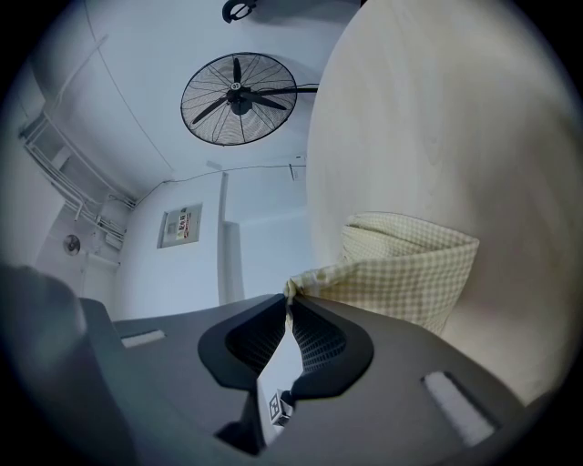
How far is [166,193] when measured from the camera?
132.5cm

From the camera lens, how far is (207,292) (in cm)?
91.9

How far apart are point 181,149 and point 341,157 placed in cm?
165.2

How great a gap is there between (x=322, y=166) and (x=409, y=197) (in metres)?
0.298

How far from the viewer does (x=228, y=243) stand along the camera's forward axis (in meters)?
1.234

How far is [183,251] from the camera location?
3.447 ft

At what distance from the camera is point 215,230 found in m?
1.128

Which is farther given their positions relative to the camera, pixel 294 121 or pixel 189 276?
pixel 294 121

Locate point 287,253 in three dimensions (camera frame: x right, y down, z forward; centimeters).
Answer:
(-5.0, 21.7, 120.2)

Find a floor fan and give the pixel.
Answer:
[239,97]

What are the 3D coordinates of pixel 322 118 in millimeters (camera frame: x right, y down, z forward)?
(73, -276, 288)

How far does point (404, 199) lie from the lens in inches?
5.19

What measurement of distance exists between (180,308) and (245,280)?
611mm

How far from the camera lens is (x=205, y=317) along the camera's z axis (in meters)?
0.062

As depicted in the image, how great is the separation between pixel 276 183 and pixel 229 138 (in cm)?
73.2

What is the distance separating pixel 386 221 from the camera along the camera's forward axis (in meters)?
0.164

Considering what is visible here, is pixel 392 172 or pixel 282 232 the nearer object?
pixel 392 172

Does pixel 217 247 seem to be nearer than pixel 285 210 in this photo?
Yes
